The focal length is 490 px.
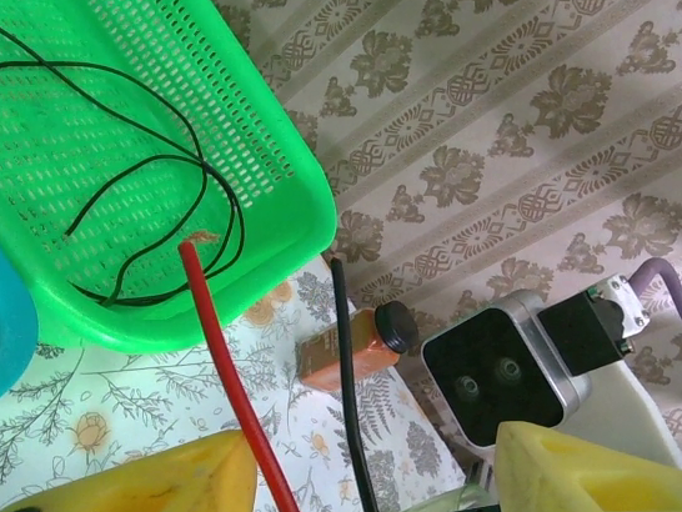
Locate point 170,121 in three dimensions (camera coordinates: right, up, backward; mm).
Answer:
(-148, 117, -435)

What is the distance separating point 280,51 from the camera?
56.3 centimetres

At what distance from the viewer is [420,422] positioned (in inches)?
21.17

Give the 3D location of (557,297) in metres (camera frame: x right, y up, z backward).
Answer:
(0.234, -0.045, -0.511)

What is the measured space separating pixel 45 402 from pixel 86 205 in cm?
13.5

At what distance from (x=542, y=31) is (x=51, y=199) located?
432 mm

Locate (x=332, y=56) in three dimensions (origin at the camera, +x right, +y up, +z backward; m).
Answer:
(-0.008, 0.218, -0.539)

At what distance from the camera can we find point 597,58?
43.4 centimetres

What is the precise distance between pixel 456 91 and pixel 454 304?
0.234 meters

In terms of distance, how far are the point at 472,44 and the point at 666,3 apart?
164 mm

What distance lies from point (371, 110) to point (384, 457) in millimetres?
363

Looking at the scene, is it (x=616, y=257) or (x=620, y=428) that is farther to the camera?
(x=616, y=257)

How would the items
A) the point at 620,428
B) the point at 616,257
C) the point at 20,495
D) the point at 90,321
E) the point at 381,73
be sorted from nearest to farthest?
the point at 620,428 → the point at 90,321 → the point at 20,495 → the point at 616,257 → the point at 381,73

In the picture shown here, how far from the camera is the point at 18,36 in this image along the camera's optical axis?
37.2 cm

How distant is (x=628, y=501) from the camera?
0.227 feet

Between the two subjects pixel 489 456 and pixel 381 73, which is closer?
pixel 381 73

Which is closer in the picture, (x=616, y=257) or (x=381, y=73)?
(x=616, y=257)

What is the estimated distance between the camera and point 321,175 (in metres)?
0.422

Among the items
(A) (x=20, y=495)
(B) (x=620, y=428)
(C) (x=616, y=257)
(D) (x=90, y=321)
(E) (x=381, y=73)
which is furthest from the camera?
(E) (x=381, y=73)

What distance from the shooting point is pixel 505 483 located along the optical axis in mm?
85

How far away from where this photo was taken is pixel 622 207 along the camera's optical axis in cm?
46.0

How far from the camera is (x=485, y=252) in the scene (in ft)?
1.739

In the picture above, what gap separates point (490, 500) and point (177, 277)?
1.013ft
